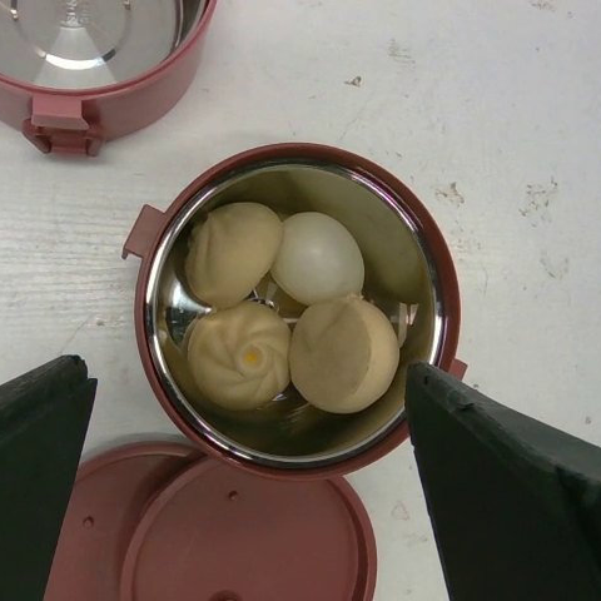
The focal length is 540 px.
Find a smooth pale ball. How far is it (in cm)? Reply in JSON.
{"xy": [316, 269], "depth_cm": 28.2}
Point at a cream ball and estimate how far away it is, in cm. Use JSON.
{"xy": [234, 241], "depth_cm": 26.0}
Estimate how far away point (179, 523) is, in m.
0.295
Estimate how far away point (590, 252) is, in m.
0.381
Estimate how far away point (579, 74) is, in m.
0.383
